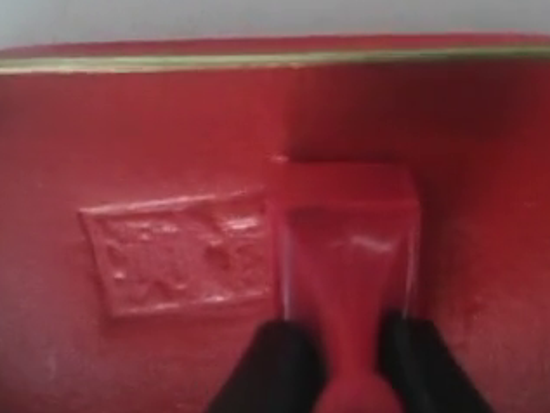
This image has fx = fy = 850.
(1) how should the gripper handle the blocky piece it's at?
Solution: keep a steady, gentle grip and lift it straight up so it doesn't smear or scrape the surface.
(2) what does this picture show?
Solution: it's a close-up of a red blocky piece by dark gripper fingers, against a red surface with a rectangular mark on it.
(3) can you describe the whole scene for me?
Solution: almost everything in view is red, with a thin yellowish rim running across the top and a pale grey area beyond it. a red block sits at the dark gripper fingers, and to its left there's a bumpy rectangular mark on the surface. the picture is a bit blurry.
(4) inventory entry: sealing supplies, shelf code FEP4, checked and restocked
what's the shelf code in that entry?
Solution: the shelf code is FEP4.
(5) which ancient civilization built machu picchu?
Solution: the inca
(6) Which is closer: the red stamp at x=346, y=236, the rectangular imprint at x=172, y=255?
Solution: The red stamp.
